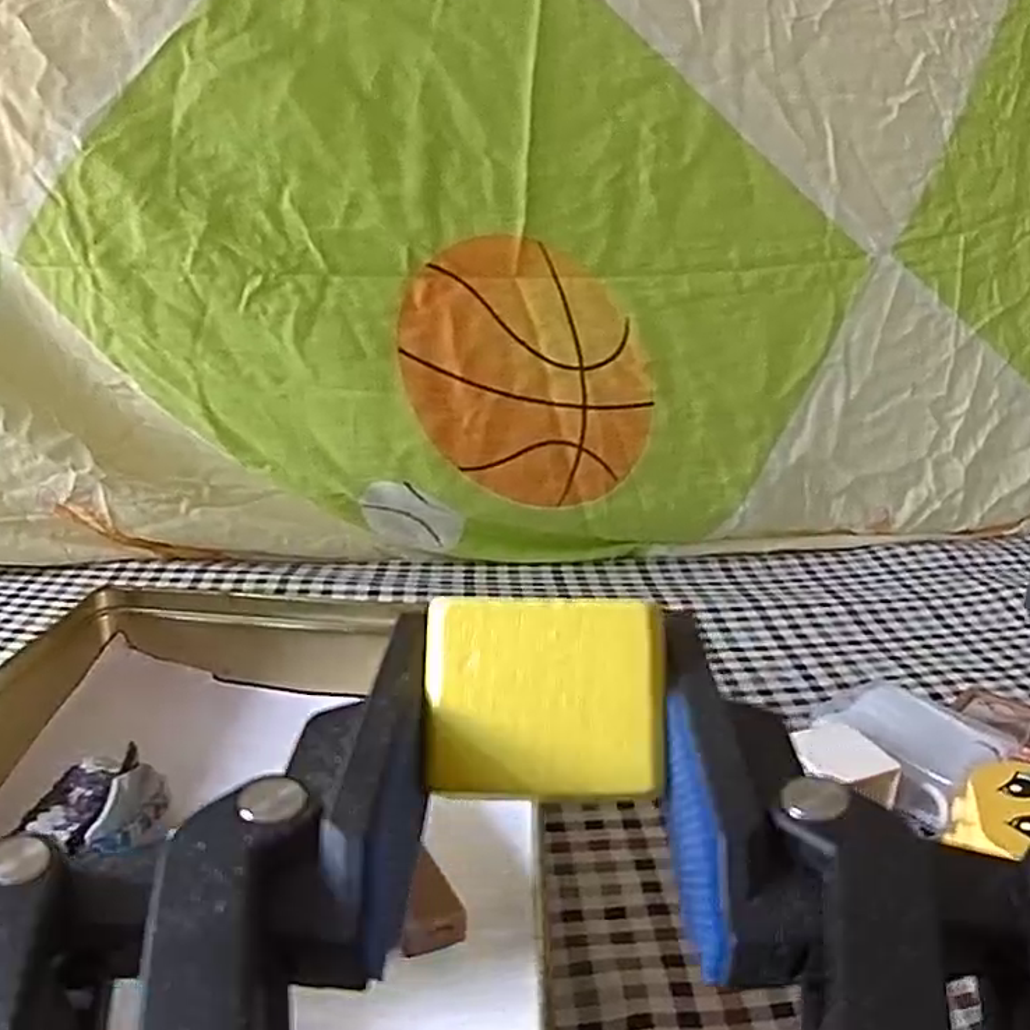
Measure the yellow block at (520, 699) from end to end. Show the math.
Actual size: about 2.9 cm
Opposite edges: (427, 699), (662, 699)
Size in the image = 662 - 427 = 235 px
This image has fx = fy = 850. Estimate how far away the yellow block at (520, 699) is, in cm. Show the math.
Depth = focal length * actual size / size in the image = 850 * 2.9 / 235 = 10.5 cm
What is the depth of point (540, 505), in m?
0.515
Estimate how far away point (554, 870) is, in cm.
25.6
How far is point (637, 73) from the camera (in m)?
0.479
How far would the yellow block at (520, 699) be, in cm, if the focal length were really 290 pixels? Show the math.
Depth = focal length * actual size / size in the image = 290 * 2.9 / 235 = 3.6 cm
